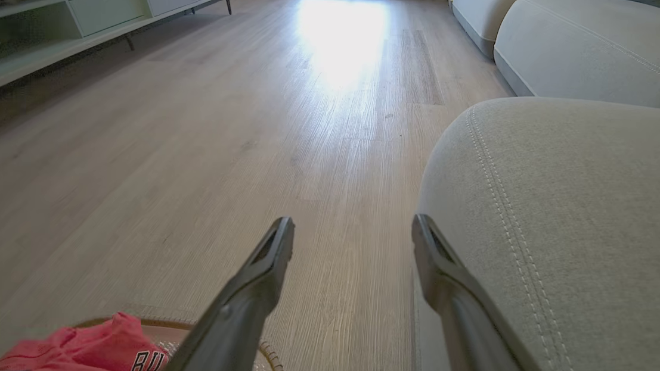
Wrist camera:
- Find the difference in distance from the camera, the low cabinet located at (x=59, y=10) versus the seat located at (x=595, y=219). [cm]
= 91.2
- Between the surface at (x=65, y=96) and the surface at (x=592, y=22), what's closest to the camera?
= surface at (x=592, y=22)
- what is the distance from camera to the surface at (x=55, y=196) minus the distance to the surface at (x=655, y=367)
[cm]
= 65.0
